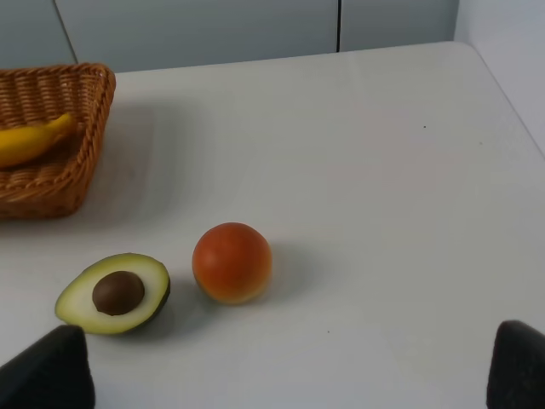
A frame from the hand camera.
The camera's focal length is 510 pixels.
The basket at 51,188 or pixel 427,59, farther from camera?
pixel 427,59
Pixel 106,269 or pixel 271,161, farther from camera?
pixel 271,161
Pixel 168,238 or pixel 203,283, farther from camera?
pixel 168,238
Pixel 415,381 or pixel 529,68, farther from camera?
pixel 529,68
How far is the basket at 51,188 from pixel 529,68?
~48.0 cm
